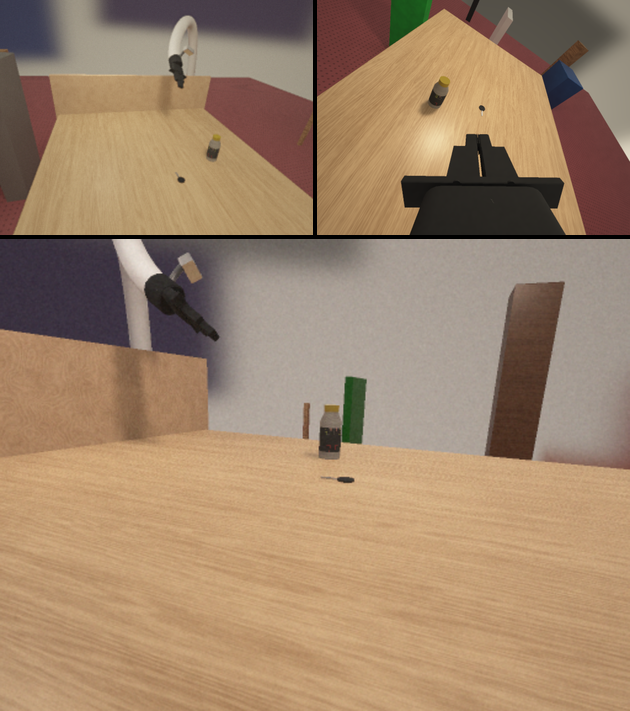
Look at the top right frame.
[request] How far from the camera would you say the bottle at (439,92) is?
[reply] Roughly 0.390 m from the viewpoint.
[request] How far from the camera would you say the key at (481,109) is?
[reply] Roughly 0.548 m from the viewpoint.
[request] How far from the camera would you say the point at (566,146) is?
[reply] Roughly 2.356 m from the viewpoint.
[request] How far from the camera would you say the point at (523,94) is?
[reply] Roughly 0.794 m from the viewpoint.
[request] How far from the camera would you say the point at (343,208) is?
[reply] Roughly 0.240 m from the viewpoint.
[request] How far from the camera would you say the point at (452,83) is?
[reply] Roughly 0.550 m from the viewpoint.
